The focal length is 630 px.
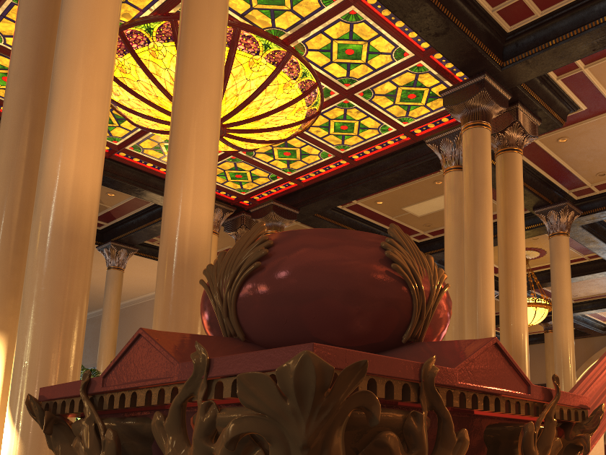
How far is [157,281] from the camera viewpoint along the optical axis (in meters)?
4.34

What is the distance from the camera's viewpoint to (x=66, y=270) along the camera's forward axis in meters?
3.71

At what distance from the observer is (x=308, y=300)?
0.61 metres

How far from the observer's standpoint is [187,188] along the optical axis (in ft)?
14.7

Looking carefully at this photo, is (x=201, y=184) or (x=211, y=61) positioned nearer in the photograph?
(x=201, y=184)

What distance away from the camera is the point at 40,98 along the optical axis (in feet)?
15.8

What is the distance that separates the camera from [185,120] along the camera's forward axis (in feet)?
15.3

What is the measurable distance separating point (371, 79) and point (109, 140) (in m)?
4.37

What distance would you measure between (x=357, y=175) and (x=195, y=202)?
6630 millimetres

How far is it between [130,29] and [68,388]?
25.1 feet

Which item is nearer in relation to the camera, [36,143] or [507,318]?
[36,143]

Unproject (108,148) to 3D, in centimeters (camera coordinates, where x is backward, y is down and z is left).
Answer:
(-1065, -120, 308)

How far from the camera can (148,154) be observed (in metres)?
10.8

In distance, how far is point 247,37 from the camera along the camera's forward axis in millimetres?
7669

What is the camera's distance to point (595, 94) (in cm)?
854

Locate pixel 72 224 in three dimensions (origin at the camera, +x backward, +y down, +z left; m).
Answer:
(-3.82, 0.00, 1.32)

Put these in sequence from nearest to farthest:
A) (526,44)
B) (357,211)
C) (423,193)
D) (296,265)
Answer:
(296,265) → (526,44) → (423,193) → (357,211)

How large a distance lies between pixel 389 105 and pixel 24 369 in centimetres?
662

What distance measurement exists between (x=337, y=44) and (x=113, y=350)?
27.9 ft

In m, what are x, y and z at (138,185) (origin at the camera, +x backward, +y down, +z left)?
(-11.31, -0.68, 2.80)

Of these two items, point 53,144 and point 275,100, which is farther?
point 275,100

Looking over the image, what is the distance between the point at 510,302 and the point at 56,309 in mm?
5615

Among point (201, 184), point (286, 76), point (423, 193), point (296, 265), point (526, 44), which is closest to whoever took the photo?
point (296, 265)
